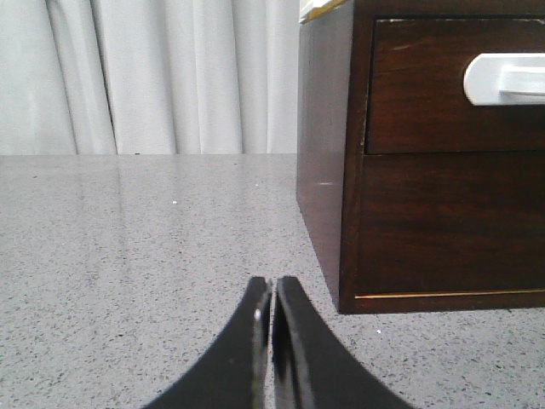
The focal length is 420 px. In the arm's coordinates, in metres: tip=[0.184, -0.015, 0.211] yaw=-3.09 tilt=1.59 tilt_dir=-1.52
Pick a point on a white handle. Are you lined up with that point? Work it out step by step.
White handle: at (506, 78)
Where the gripper would land if lowered straight down: below the image
Gap right in the image ≈ 0.139 m
Gap up in the image ≈ 0.152 m
Image right, in the arm's axes = (cos(yaw), sin(yaw)) = (cos(-3.09), sin(-3.09)) = (-0.999, -0.052)
Image up, in the arm's axes = (-sin(yaw), cos(yaw)) = (0.052, -0.999)
Move = gap right · image right + gap up · image up = 0.139 · (-0.999, -0.052) + 0.152 · (0.052, -0.999) = (-0.131, -0.159) m
New position = tip + move = (0.184, -0.015) + (-0.131, -0.159) = (0.053, -0.174) m
Distance to move = √((-0.131)² + (-0.159)²) = 0.206 m
Lined up (within 0.02 m)? 0.206 ≥ 0.02, so no
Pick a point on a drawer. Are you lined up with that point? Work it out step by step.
Drawer: at (421, 111)
Where the gripper would land if lowered straight down: below the image
Gap right in the image ≈ 0.094 m
Gap up in the image ≈ 0.159 m
Image right, in the arm's axes = (cos(yaw), sin(yaw)) = (cos(-3.09), sin(-3.09)) = (-0.999, -0.052)
Image up, in the arm's axes = (-sin(yaw), cos(yaw)) = (0.052, -0.999)
Move = gap right · image right + gap up · image up = 0.094 · (-0.999, -0.052) + 0.159 · (0.052, -0.999) = (-0.086, -0.164) m
New position = tip + move = (0.184, -0.015) + (-0.086, -0.164) = (0.098, -0.179) m
Distance to move = √((-0.086)² + (-0.164)²) = 0.185 m
Lined up (within 0.02 m)? 0.185 ≥ 0.02, so no
